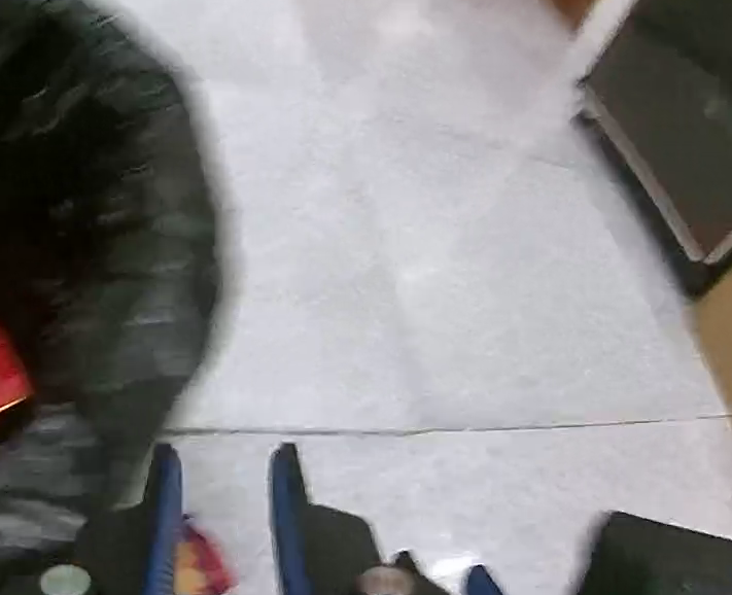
the spot at pixel (349, 246) camera range (cm) = 69.7
the spot at pixel (663, 299) camera range (cm) = 97.6
the spot at pixel (118, 96) camera range (cm) = 23.0
the spot at pixel (693, 451) camera range (cm) = 78.0
the spot at pixel (11, 58) camera range (cm) = 25.1
the spot at pixel (641, 131) camera range (cm) = 107.9
d(the spot at pixel (349, 246), the spot at pixel (641, 131)) (cm) = 71.0
the spot at pixel (319, 474) camera range (cm) = 51.1
